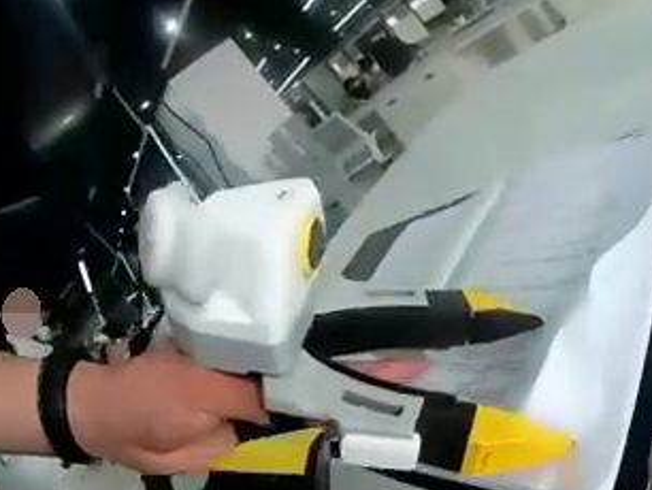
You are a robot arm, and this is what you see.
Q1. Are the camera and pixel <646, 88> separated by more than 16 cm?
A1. Yes.

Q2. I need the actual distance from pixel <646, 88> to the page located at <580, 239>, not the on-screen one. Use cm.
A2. Around 25 cm.

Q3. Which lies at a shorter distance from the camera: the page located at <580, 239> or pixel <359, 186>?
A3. The page located at <580, 239>.

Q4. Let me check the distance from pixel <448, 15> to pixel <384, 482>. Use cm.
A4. Around 523 cm.

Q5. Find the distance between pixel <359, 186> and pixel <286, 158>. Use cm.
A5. Around 91 cm.

